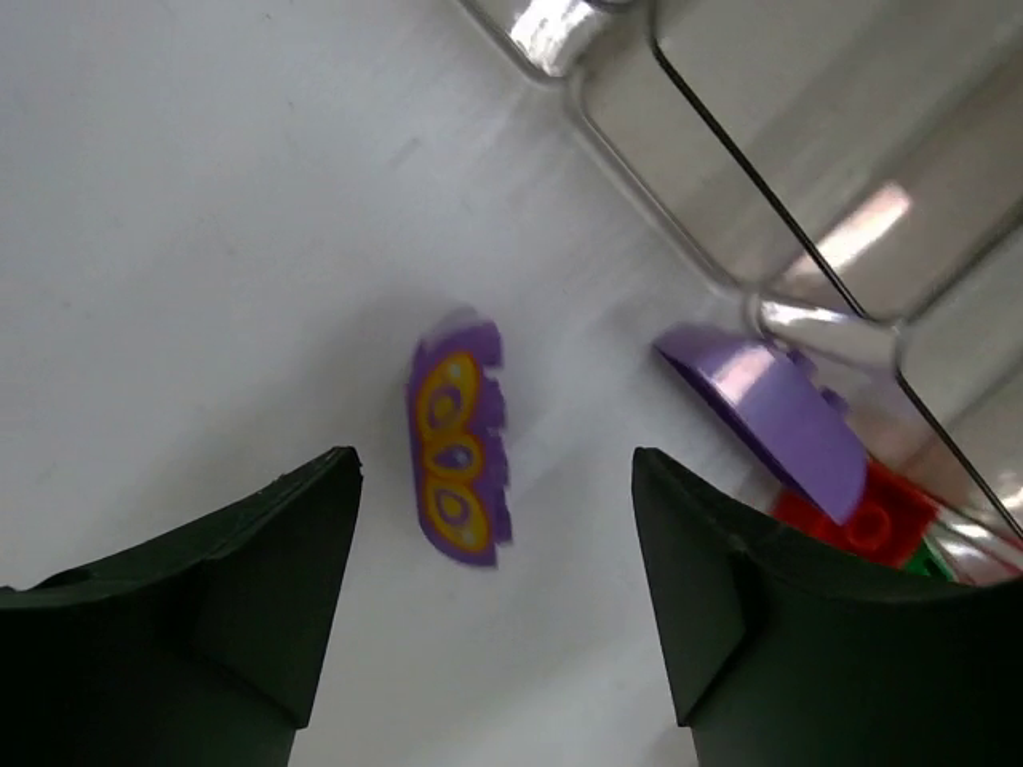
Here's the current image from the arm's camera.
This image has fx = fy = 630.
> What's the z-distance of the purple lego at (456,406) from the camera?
It's roughly 14.8 centimeters from the lens.
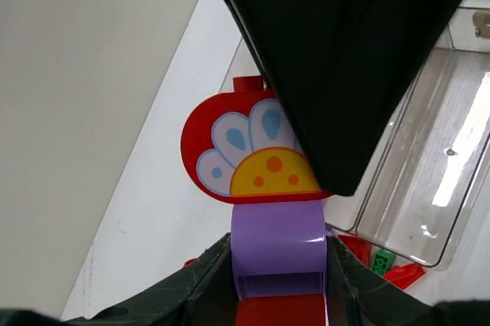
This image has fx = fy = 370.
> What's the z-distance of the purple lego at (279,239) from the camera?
It's roughly 12.4 centimeters from the lens.
